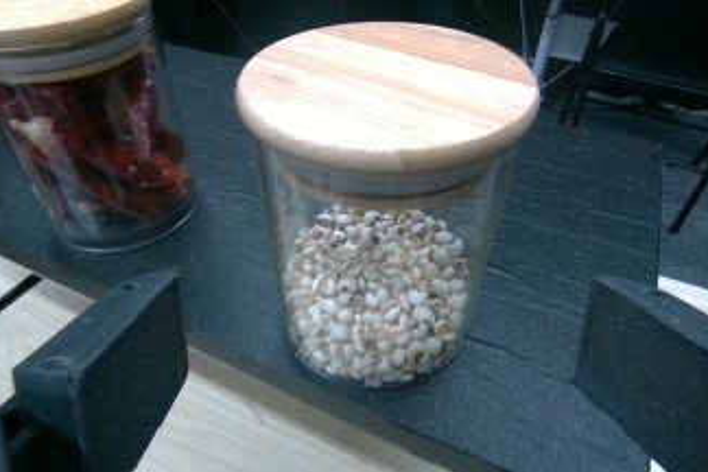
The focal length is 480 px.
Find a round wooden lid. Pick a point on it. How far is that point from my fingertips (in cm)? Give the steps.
Where the fingertips would meet: pixel (375, 289), depth: about 11.2 cm
Round wooden lid: pixel (392, 99), depth: about 10.7 cm
Forward = object depth - fingertip depth = 10.7 - 11.2 = -0.5 cm
Right of the fingertips: about 0.3 cm
Down from the fingertips: about -4.3 cm
Straight-line distance = sqrt(forward^2 + right^2 + down^2) = sqrt((-0.5)^2 + 0.3^2 + (-4.3)^2) = 4.3 cm
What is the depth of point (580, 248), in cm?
18.9
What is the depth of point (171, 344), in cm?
8.5
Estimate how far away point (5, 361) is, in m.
0.41
